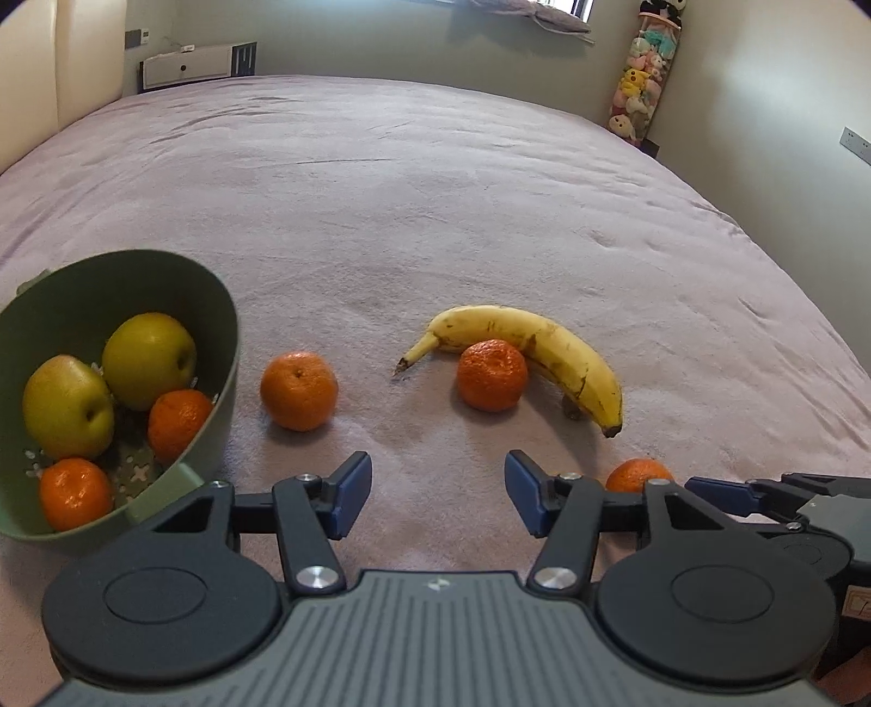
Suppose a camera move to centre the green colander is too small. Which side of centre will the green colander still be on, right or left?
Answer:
left
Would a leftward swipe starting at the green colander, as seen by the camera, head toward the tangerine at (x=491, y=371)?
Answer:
no
